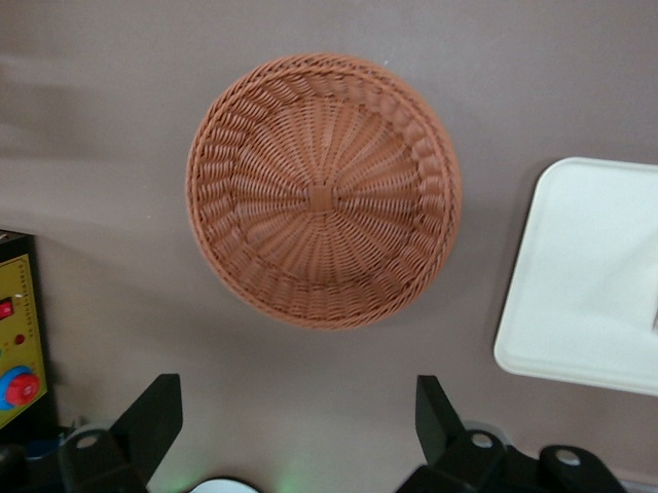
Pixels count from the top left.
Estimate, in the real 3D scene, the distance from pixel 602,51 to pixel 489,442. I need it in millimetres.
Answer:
around 438 mm
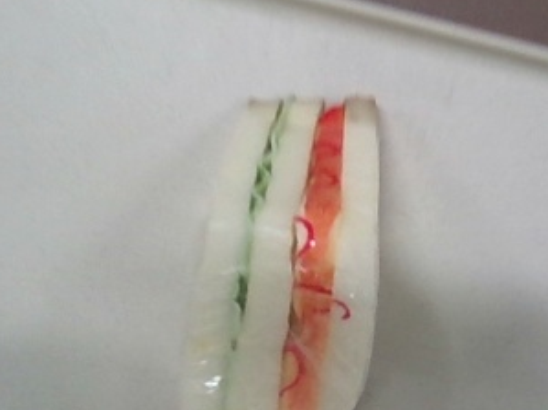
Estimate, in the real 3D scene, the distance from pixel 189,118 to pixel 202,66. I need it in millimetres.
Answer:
around 18 mm
